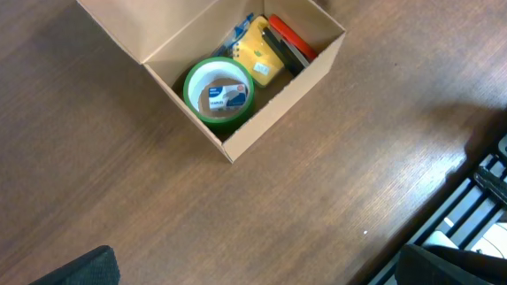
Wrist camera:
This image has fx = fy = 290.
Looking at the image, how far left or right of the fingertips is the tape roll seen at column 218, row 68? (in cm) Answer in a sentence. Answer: Centering the tool tip on the tape roll seen at column 218, row 68 calls for a sideways translation of 5.7 cm left.
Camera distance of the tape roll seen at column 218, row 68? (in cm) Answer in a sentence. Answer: The tape roll seen at column 218, row 68 is at a depth of 38.4 cm.
